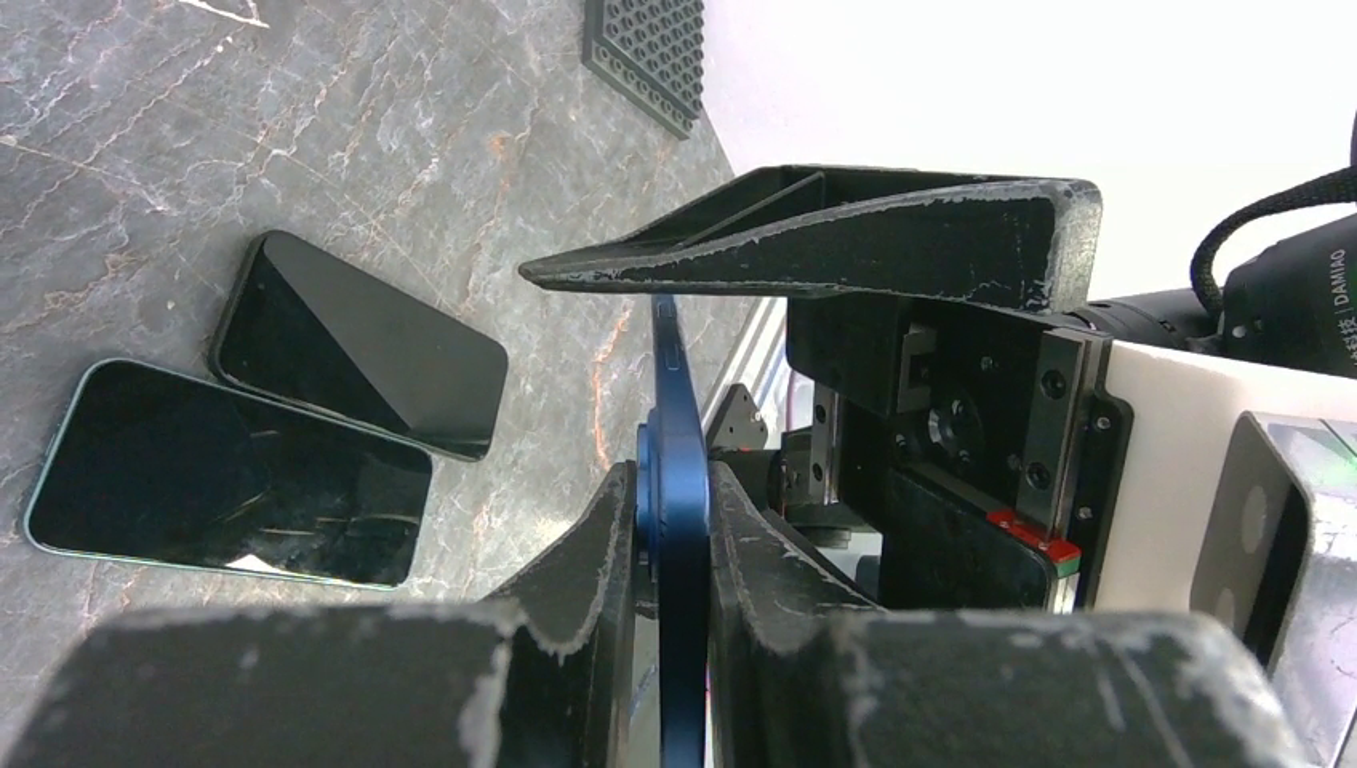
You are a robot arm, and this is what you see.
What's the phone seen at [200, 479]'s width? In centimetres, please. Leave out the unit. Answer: 7.0
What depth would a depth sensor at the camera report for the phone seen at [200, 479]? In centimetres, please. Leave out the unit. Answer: 27.0
